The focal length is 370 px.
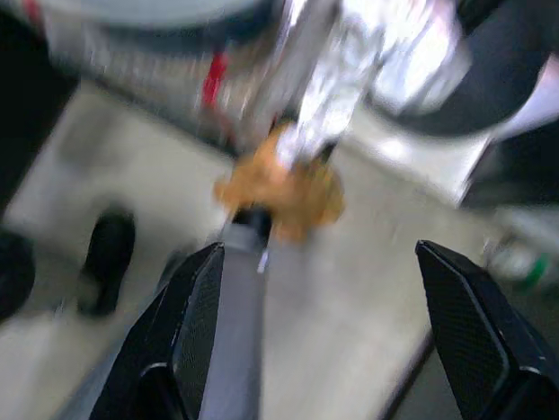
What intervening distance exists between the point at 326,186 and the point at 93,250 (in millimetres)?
397

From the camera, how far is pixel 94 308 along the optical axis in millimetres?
597

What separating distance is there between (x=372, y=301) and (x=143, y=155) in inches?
18.44

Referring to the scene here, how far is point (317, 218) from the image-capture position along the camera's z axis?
59.8cm

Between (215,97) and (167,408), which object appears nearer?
(167,408)

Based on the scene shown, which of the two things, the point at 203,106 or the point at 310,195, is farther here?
the point at 310,195

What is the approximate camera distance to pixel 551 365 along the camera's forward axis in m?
0.064

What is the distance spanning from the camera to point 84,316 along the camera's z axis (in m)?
0.600

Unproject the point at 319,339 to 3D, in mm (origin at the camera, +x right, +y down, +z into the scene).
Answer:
(70, 227, 638)

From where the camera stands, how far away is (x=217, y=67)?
36.0 centimetres

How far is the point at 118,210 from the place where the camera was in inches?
24.31

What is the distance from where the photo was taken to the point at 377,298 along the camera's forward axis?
63.6 centimetres

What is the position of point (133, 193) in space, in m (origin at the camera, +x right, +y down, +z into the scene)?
(-0.248, -0.027, 0.617)

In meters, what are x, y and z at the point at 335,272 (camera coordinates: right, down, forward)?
(0.098, 0.110, 0.633)

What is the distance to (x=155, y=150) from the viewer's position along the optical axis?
0.615 meters

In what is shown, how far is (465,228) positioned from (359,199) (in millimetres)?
194

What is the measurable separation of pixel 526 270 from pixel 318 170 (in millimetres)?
356

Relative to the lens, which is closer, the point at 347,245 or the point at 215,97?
the point at 215,97

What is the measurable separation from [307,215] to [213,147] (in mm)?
196

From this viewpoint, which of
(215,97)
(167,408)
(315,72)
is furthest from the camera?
(315,72)

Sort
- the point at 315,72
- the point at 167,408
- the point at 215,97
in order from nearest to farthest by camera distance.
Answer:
the point at 167,408, the point at 215,97, the point at 315,72

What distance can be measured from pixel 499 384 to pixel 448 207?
615mm

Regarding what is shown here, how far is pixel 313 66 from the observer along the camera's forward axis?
1.718 feet
